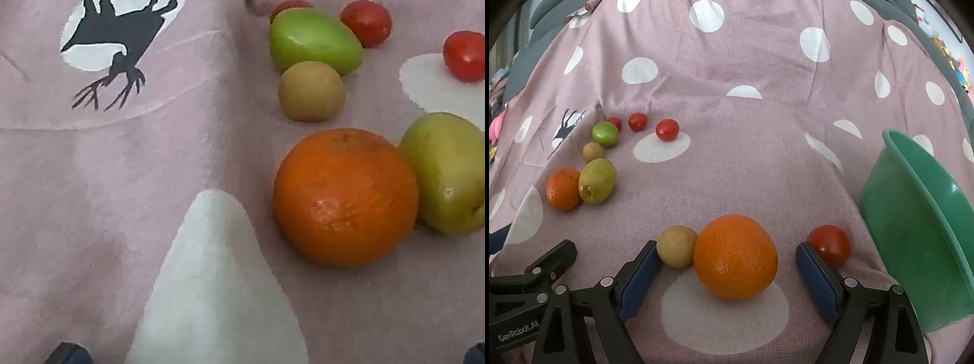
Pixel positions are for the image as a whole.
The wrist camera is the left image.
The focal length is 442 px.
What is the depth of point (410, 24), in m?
0.24
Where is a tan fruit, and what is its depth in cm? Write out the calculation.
Location: (312, 89)
Edges: (278, 92), (345, 92)
Apparent size = 345 - 278 = 67 px
Physical size ≈ 2.7 cm
Distance from the camera = focal length * physical size / apparent size = 442 * 2.7 / 67 = 17.8 cm
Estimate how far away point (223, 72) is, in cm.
14.9
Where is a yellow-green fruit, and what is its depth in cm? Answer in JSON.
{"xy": [453, 173], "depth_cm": 12.4}
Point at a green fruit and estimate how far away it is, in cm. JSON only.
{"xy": [314, 41], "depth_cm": 18.2}
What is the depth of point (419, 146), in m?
0.13
